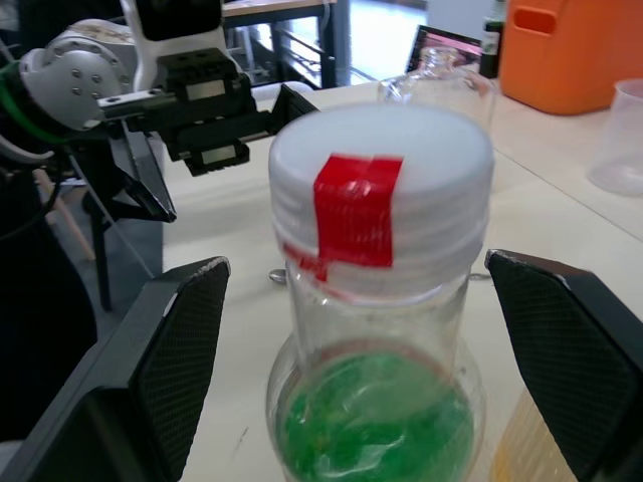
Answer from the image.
the depth at the point at (164,40)? Answer in a sentence.

The point at (164,40) sits about 19.5 centimetres away.

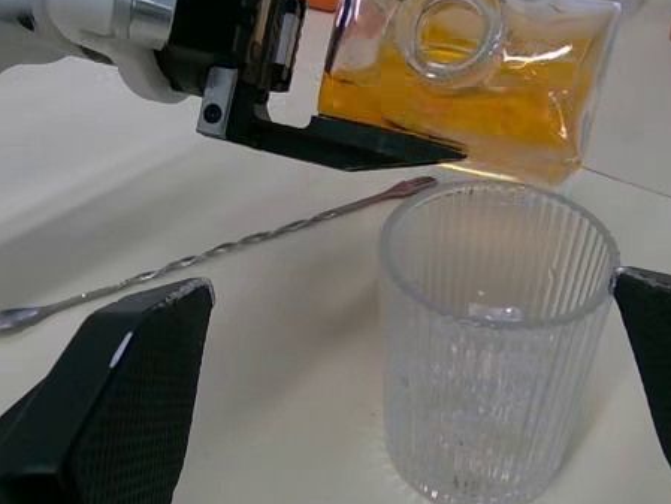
the depth at the point at (147,56)? Answer in a sentence.

The point at (147,56) sits about 19.5 centimetres away.

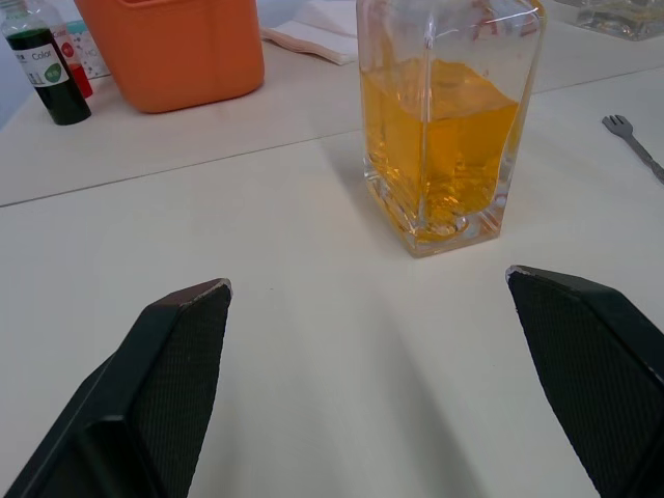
the depth at the point at (329,141)? Answer in a sentence.

The point at (329,141) sits about 33.4 centimetres away.

